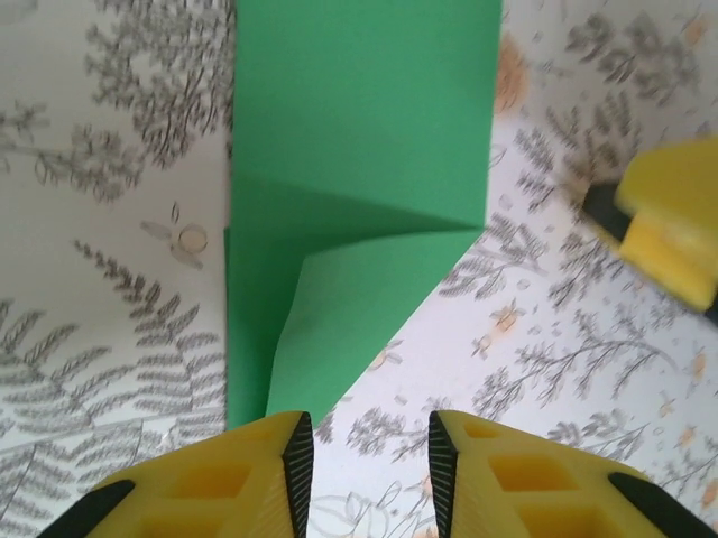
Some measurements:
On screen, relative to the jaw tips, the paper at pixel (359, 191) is higher.
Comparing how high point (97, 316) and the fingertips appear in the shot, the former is higher.
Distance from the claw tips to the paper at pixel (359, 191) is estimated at 7.9cm.
